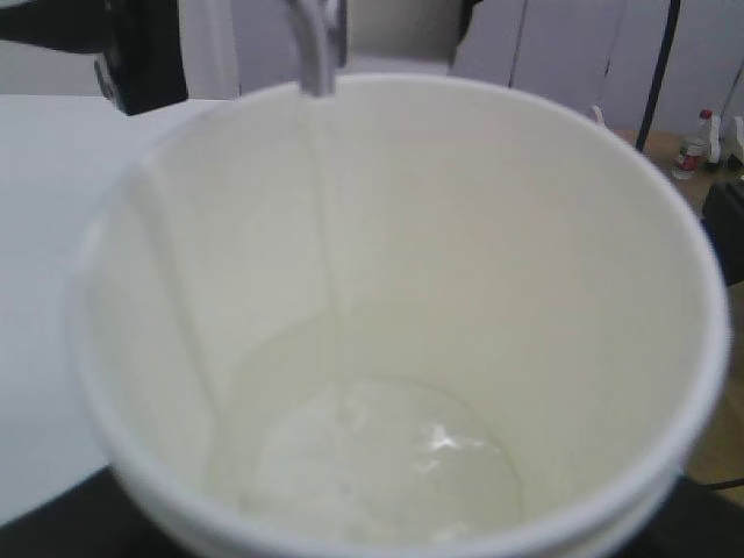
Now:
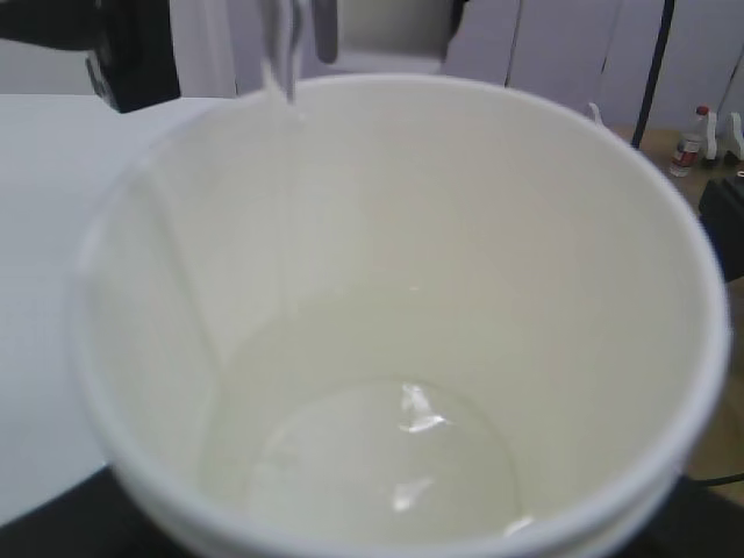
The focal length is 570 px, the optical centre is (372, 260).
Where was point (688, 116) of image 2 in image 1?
[692, 120]
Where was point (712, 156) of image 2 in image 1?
[715, 159]
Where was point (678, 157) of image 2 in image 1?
[681, 160]
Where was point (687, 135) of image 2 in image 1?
[690, 139]
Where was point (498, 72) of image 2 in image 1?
[501, 76]
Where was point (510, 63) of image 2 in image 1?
[513, 68]
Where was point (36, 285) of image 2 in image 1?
[37, 286]
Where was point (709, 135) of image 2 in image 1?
[713, 138]
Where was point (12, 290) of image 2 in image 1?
[12, 291]
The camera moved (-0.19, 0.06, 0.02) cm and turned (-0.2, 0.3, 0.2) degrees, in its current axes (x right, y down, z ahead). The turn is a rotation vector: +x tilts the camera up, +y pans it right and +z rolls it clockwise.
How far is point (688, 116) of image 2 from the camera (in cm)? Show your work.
Match in image 1: (692, 120)
Lens distortion: small
With the camera's turn undone = (692, 120) rotated by (0.2, -0.3, -0.2) degrees = (688, 117)
Shift in y = 117 − 116 = 1 px, too small to triangulate
Depth ≈ 151.1 cm
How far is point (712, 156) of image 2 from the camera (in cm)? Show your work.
Match in image 1: (715, 159)
Lens distortion: small
With the camera's turn undone = (715, 159) rotated by (0.2, -0.3, -0.2) degrees = (711, 156)
Shift in x = 711 − 712 = -1 px, too small to triangulate
Depth ≈ 149.2 cm
